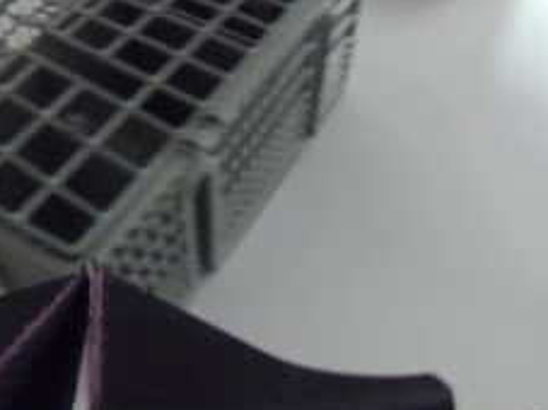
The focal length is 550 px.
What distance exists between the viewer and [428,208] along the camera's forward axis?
292mm

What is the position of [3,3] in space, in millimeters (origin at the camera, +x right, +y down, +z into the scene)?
(-102, -78, 182)

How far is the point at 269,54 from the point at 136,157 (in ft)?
0.190

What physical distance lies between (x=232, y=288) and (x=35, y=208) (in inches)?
5.39

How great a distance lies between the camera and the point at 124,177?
5.77 inches

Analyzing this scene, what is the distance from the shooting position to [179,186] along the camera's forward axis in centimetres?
15.7

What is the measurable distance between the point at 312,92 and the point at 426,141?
93 mm

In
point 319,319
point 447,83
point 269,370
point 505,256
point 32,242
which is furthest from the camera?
point 447,83

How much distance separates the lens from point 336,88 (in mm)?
306

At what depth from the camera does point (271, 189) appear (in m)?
0.275

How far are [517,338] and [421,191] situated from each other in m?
0.097

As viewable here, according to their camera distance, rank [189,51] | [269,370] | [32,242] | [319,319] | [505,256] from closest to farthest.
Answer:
[269,370], [32,242], [189,51], [319,319], [505,256]

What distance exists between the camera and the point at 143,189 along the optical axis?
0.145 metres

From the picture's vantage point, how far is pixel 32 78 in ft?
0.531

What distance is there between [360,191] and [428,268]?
56 millimetres

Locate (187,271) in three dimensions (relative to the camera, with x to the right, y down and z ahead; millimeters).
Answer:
(-34, 27, 216)

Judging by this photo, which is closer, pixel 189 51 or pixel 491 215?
pixel 189 51

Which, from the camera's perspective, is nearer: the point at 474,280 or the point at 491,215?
the point at 474,280

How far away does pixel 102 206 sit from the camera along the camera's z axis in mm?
147

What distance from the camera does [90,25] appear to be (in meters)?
0.178

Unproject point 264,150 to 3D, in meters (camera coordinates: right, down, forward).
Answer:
(-0.004, -0.022, 0.228)

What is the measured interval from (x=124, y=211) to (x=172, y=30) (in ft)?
0.244

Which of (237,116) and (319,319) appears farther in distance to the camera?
(319,319)
